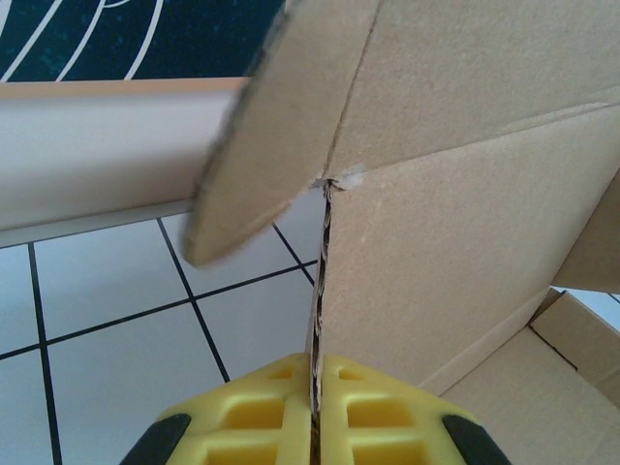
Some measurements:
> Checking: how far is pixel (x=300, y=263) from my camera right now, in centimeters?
Approx. 34.9 centimeters.
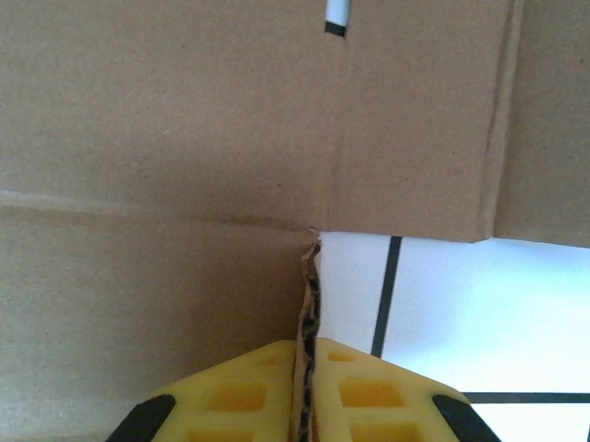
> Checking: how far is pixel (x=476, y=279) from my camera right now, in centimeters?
Approx. 11.6 centimeters.
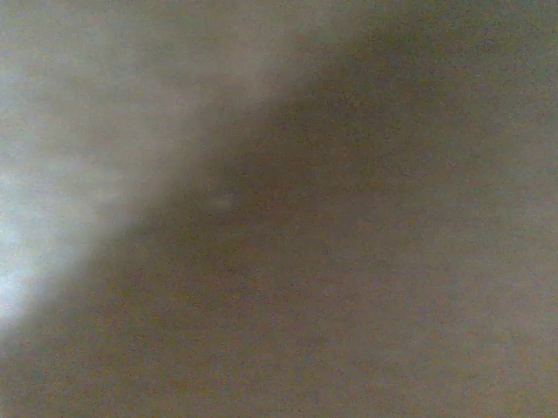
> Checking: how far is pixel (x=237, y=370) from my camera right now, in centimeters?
Approx. 3.0 centimeters.
